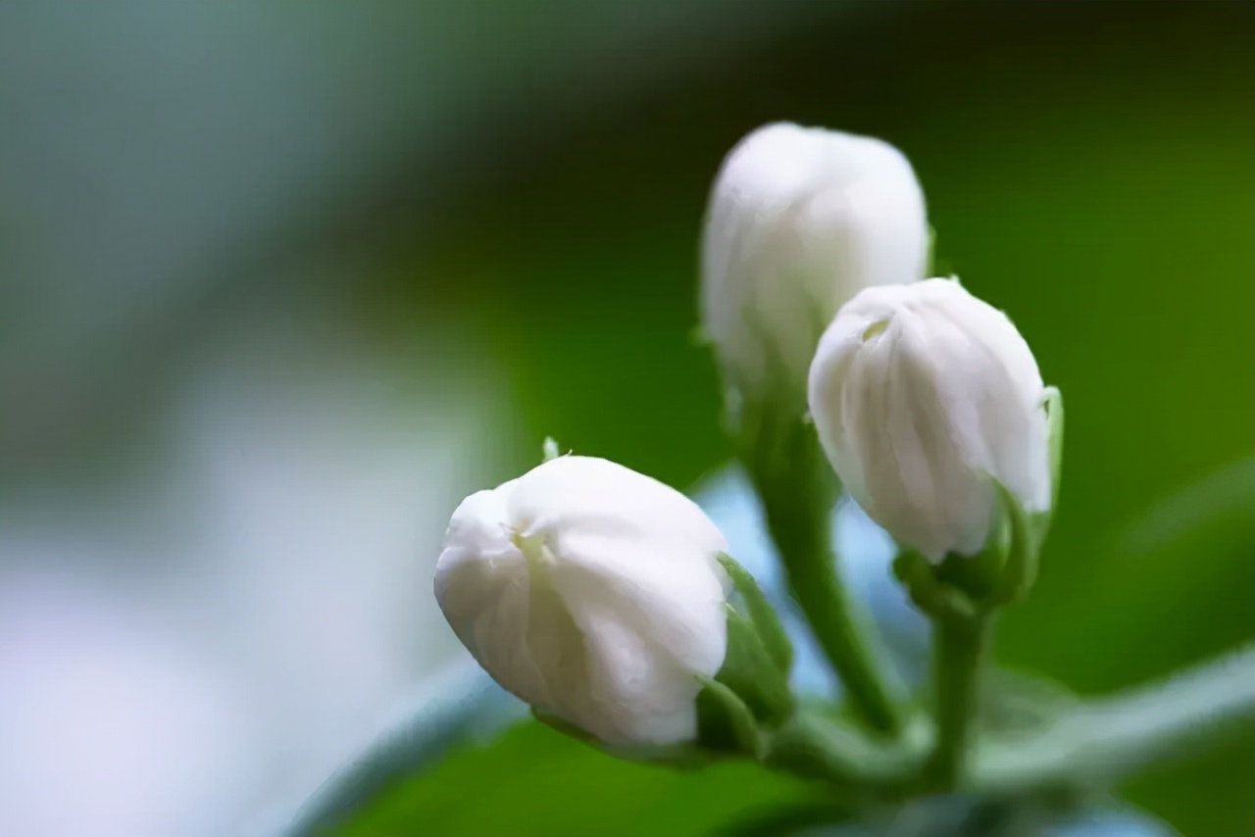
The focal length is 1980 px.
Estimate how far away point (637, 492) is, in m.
0.08
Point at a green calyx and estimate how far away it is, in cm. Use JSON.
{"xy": [745, 672], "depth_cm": 8.9}
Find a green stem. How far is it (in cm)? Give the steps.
Location: (817, 571)
Opposite edges: (789, 435), (885, 734)
Size in pixels = √((885 − 789)² + (734 − 435)²) = 314 px
Actual size ≈ 1.6 cm
Distance from the camera = focal length × actual size ÷ size in pixels = 1980 × 1.6 ÷ 314 = 10.1 cm
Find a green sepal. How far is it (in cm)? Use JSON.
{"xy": [628, 750], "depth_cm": 8.8}
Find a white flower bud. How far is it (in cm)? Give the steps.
Location: (591, 596)
Opposite edges: (466, 498), (699, 684)
Size in pixels = √((699 − 466)² + (684 − 498)²) = 298 px
Actual size ≈ 1.2 cm
Distance from the camera = focal length × actual size ÷ size in pixels = 1980 × 1.2 ÷ 298 = 8.0 cm
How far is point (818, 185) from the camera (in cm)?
9.5
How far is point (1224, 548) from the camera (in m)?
0.12
